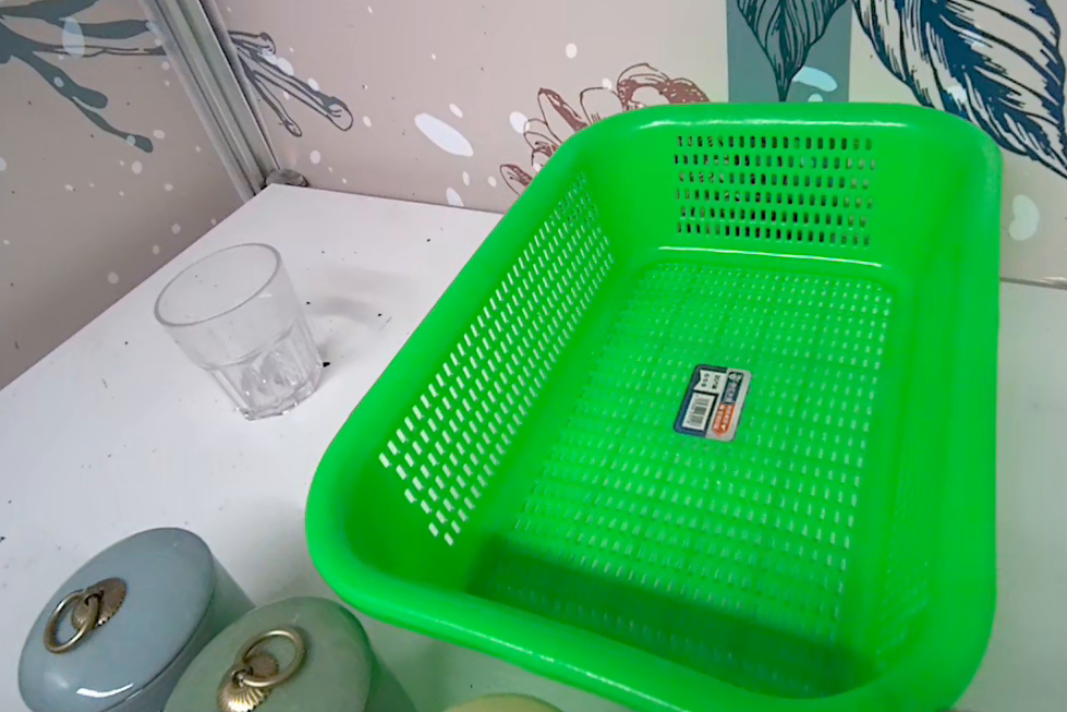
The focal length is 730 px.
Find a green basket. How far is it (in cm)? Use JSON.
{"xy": [752, 582], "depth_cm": 34.8}
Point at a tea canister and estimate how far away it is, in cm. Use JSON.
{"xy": [316, 710], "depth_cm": 25.2}
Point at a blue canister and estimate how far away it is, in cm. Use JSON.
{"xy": [120, 632], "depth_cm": 28.9}
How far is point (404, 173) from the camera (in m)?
0.74
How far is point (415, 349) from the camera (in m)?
0.37
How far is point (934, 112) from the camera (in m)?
0.44
